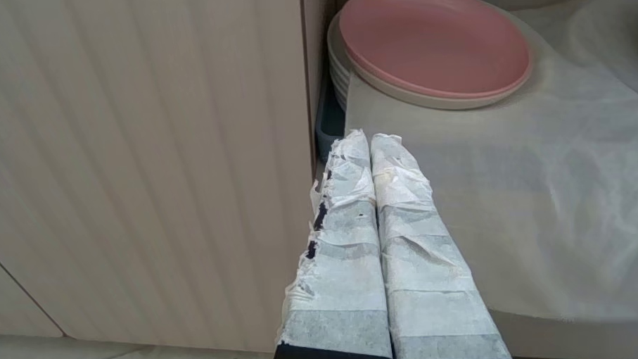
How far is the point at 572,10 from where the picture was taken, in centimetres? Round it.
57 centimetres.
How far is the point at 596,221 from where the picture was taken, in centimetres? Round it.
45 centimetres.
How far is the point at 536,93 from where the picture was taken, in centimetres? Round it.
45 centimetres.
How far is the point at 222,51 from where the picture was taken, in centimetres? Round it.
35 centimetres.
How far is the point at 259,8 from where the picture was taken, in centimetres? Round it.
32 centimetres.
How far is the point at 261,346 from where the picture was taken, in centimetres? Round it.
70 centimetres.
